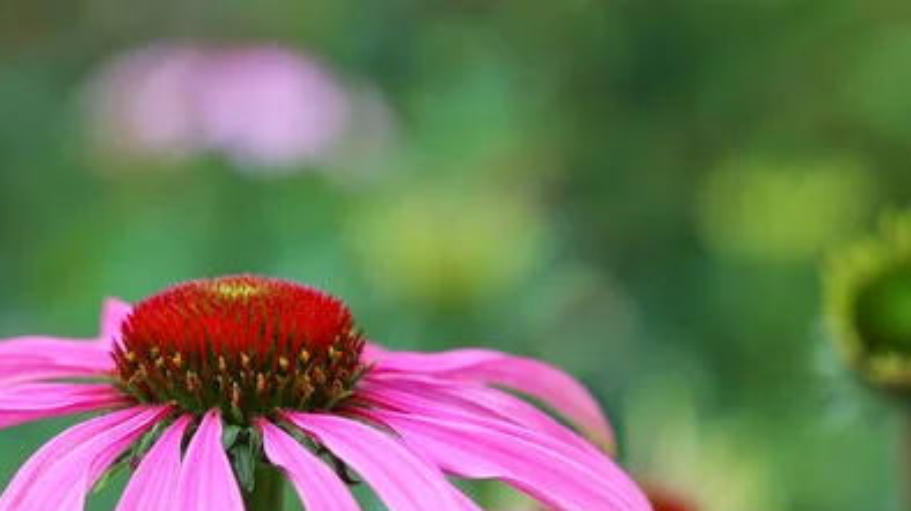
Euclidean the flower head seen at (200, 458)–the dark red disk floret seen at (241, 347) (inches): 1.1
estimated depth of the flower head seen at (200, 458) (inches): 11.3
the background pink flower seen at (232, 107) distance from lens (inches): 33.6
